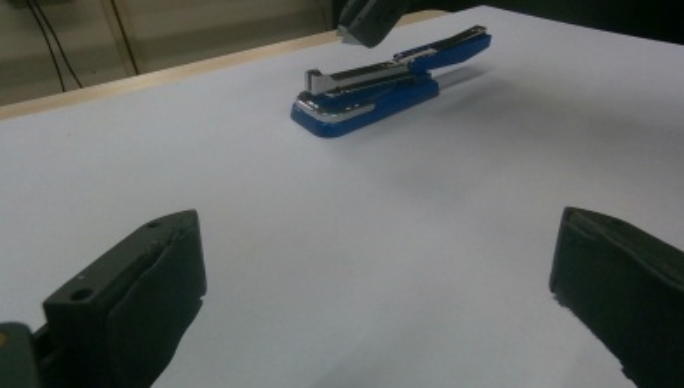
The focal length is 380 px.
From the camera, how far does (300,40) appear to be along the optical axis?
0.544 metres

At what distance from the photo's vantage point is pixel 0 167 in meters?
0.253

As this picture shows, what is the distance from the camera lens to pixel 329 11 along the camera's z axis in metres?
1.794

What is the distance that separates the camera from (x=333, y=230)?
0.208 m

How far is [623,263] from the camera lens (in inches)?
2.82

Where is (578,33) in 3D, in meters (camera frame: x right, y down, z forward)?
(0.309, -0.209, 0.495)

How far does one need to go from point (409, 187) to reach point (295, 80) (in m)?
0.191

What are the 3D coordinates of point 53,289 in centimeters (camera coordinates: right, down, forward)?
(-13.5, 4.5, 17.3)

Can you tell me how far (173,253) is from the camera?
78mm

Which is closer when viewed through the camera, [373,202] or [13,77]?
[373,202]

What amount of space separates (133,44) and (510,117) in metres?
1.389

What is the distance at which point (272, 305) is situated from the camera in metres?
0.170

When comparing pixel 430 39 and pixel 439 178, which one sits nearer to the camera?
pixel 439 178

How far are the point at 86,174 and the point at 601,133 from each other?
376 mm

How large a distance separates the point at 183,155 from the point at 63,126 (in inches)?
4.68

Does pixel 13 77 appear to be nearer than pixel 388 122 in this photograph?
No

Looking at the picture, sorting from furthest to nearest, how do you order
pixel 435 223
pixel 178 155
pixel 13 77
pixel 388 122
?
pixel 13 77 → pixel 388 122 → pixel 178 155 → pixel 435 223

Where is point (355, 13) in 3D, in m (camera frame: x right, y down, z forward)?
(0.009, -0.121, 0.254)

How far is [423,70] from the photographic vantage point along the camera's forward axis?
0.335 metres

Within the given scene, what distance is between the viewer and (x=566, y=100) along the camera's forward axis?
1.116ft

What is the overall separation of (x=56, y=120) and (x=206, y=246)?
213 millimetres

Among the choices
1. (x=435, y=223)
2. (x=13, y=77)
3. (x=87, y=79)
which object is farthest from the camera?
(x=87, y=79)

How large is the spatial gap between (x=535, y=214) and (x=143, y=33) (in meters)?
1.471
